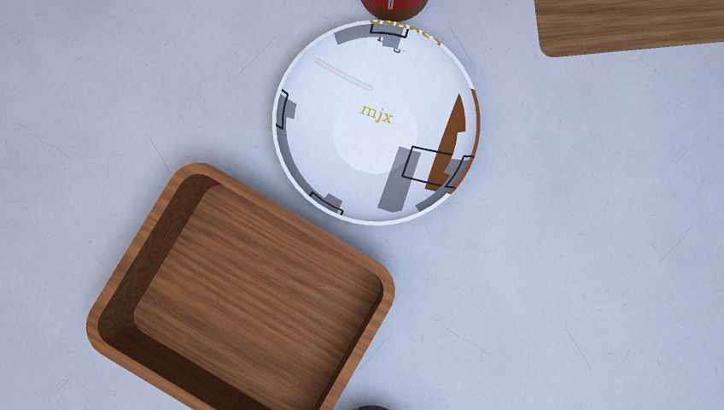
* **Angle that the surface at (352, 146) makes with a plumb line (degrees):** 90 deg
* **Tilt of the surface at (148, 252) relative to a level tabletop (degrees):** 90 deg
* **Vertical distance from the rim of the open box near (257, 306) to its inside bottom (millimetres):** 58 millimetres
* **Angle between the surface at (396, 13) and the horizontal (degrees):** 90 deg
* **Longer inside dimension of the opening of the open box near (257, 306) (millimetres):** 141 millimetres
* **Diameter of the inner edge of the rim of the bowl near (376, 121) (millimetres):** 133 millimetres
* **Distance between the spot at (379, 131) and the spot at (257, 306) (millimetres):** 150 millimetres
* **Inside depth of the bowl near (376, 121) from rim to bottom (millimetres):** 34 millimetres
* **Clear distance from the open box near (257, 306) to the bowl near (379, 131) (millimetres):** 11 millimetres
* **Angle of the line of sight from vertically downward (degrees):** 5 deg
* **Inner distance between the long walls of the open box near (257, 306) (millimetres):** 116 millimetres
